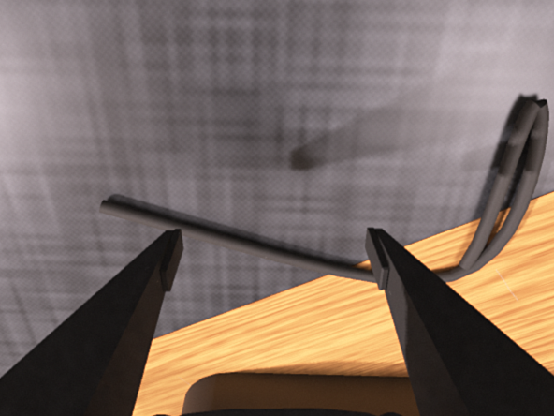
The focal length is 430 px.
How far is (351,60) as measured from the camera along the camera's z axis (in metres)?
0.149

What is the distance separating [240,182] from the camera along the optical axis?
17.5 cm

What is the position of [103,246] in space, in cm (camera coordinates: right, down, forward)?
(-7.7, 1.7, 19.3)

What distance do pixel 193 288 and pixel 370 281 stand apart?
0.082 metres

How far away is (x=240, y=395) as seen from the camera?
223 mm

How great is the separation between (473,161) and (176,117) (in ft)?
0.376

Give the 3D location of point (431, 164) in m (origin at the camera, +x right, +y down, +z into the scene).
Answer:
(0.060, -0.017, 0.170)

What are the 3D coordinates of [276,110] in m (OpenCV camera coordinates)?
(0.000, -0.036, 0.159)

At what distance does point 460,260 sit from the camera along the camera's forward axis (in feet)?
0.625

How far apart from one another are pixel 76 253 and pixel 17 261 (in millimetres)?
29

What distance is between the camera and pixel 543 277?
19.8cm

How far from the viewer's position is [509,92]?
0.155m

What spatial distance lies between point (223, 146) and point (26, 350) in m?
0.162

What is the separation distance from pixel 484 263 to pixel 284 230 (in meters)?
0.086

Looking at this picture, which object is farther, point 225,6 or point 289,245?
point 289,245

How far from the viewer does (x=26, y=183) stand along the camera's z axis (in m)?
0.176

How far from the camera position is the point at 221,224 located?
0.186 meters

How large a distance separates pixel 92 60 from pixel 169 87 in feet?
0.091

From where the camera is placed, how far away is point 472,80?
15.2 centimetres
